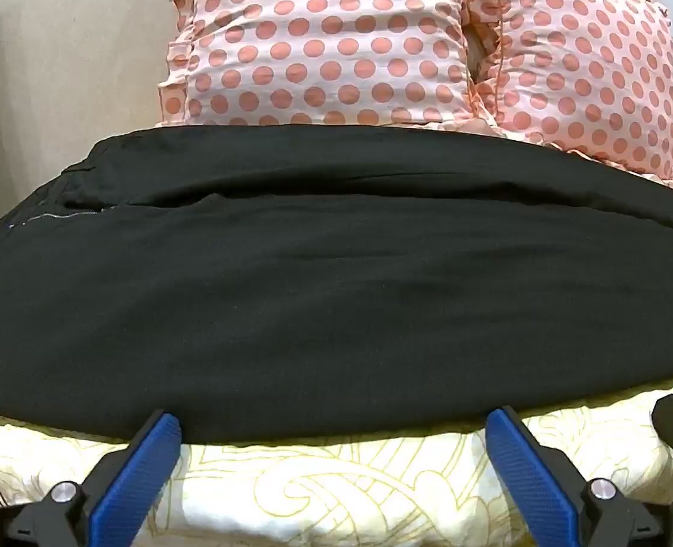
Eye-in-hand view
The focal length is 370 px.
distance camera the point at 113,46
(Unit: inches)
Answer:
around 19.4 inches
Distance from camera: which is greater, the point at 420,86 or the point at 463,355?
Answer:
the point at 420,86
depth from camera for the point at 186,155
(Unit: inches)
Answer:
around 13.6 inches
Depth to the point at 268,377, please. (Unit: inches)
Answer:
around 4.6 inches
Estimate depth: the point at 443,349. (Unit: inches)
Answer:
around 5.1 inches
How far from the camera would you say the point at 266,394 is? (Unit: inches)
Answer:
around 4.4 inches
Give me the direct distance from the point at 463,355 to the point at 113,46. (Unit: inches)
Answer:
around 29.5 inches
